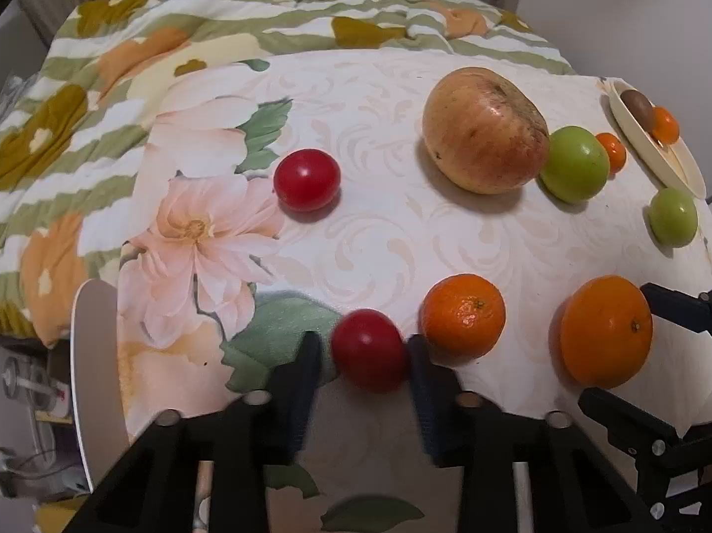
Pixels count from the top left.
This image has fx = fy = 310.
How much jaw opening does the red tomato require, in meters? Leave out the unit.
0.027
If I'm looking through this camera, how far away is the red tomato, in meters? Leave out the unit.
0.105
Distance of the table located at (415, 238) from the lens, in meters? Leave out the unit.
0.153
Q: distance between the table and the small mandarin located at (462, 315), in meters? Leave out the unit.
0.055
